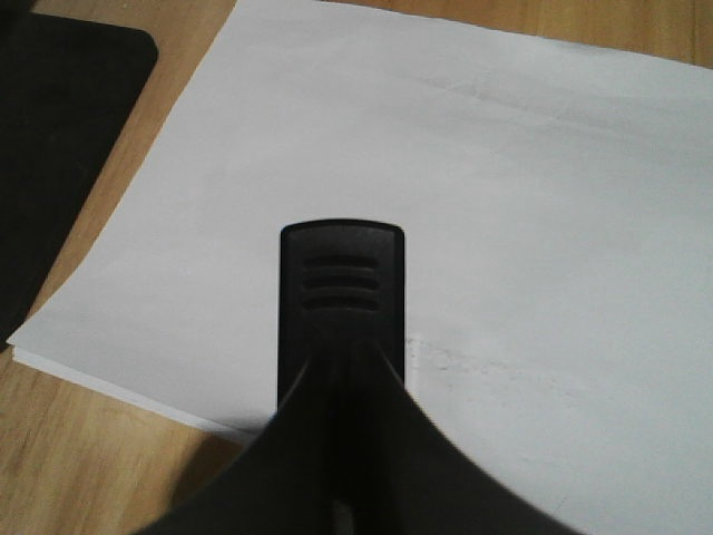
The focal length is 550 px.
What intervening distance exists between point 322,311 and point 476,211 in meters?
0.118

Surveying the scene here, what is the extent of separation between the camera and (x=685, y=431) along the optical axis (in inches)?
7.44

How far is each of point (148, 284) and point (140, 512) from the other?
0.290ft

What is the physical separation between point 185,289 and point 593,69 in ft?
0.701

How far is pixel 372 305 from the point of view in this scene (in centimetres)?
13.7

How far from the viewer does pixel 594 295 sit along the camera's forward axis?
212 millimetres

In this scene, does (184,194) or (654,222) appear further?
(184,194)

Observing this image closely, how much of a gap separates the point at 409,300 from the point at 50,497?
155mm

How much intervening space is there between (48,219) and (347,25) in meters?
0.176

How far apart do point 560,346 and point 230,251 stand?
0.140 meters

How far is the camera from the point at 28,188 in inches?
10.20

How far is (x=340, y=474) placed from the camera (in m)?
0.099

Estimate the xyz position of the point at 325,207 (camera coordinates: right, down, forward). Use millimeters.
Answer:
(-5, -18, 243)

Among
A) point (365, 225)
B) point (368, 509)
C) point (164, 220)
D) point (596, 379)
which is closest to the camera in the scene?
point (368, 509)

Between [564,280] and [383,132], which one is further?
[383,132]

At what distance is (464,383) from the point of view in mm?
205

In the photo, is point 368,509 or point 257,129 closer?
point 368,509

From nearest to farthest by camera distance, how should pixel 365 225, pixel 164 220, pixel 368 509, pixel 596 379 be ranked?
pixel 368 509
pixel 365 225
pixel 596 379
pixel 164 220

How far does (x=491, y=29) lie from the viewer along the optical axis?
277 millimetres

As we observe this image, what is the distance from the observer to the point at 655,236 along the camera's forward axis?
8.62 inches

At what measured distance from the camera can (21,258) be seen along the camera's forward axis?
0.803 ft

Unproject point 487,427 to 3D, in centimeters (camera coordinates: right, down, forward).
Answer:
(5.4, 6.4, 19.7)

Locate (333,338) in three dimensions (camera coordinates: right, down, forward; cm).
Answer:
(-0.1, 2.3, 13.9)
